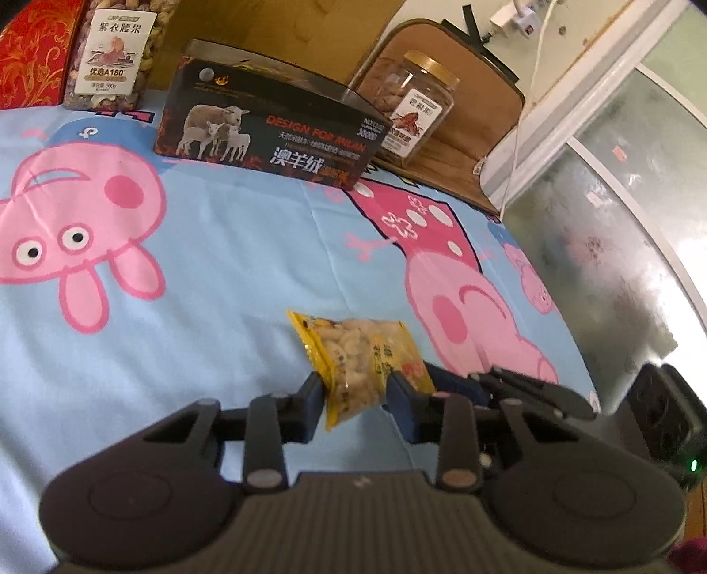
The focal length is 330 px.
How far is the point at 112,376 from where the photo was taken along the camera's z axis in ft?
0.359

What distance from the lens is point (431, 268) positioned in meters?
0.311

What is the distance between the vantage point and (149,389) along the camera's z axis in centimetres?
11.7

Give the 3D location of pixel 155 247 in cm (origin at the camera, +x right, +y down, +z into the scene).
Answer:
(-11.7, -3.2, 15.8)

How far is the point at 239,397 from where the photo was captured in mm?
141

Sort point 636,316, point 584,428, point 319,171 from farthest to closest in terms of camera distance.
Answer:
point 636,316 → point 319,171 → point 584,428

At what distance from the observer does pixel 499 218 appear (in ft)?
1.948

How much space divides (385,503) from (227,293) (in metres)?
0.147

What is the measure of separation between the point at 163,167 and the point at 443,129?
0.508 m

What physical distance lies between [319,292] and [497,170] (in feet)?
2.066

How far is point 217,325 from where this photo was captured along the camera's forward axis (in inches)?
6.13

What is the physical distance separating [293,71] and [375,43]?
0.186 metres

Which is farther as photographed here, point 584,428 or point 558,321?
point 558,321

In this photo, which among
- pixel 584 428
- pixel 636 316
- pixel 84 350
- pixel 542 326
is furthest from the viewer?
pixel 636 316

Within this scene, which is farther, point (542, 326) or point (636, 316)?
point (636, 316)

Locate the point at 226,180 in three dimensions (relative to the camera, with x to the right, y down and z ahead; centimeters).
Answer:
(-10.4, -9.5, 22.6)

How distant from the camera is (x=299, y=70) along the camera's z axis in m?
0.293

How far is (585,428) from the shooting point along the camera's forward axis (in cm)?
16.0

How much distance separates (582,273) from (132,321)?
680 millimetres

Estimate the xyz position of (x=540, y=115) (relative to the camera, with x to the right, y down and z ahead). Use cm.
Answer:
(39.3, -41.3, 55.6)

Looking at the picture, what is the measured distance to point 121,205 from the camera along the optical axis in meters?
0.158

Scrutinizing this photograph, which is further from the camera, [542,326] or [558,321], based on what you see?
[558,321]

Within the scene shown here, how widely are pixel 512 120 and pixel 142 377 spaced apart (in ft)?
2.434
